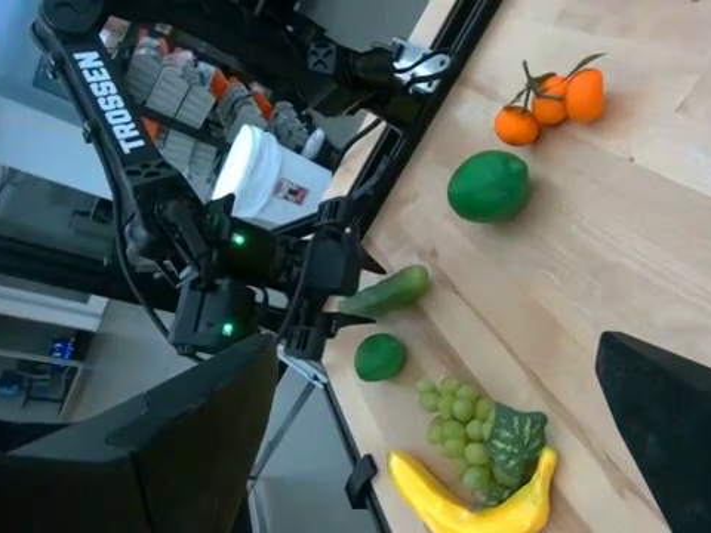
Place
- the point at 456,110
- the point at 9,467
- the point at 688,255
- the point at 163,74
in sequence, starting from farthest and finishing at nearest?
1. the point at 163,74
2. the point at 456,110
3. the point at 688,255
4. the point at 9,467

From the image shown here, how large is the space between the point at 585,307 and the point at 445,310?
6.47 inches

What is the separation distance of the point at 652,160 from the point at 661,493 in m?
0.355

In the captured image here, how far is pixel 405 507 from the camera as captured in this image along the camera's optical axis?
47.7 cm

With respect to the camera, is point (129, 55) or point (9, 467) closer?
point (9, 467)

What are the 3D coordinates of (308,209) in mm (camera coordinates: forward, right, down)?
(2501, -234, -294)

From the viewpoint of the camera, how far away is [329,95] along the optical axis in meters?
0.575

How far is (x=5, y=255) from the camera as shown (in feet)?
1.825

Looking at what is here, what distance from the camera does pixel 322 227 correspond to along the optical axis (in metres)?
0.528

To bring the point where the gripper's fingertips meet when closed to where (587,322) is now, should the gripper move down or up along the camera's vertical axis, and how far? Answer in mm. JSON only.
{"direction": "down", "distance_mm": 25}

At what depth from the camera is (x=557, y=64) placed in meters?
0.475

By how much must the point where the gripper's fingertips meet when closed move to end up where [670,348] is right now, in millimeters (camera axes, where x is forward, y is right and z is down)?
(204, 198, 37)

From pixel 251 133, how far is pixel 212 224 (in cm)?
196.2

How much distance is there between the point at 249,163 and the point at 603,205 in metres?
2.039

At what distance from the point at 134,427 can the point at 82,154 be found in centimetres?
560.5

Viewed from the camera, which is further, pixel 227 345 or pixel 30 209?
pixel 30 209

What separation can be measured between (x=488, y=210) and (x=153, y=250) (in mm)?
302

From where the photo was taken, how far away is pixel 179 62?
2.440 m

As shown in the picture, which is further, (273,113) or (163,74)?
(273,113)

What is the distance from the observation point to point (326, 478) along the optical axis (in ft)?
6.586

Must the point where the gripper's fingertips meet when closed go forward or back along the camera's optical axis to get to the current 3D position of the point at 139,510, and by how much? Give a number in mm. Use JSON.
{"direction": "back", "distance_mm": 47}

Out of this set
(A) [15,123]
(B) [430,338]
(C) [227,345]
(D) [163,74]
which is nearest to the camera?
(C) [227,345]

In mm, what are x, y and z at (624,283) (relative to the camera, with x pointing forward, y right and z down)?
(353, 207, 13)

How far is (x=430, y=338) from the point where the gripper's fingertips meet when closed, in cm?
41.9

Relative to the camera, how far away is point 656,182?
353mm

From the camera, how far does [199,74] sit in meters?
2.456

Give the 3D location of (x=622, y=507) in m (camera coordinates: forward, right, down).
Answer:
(0.309, 0.181, 0.163)
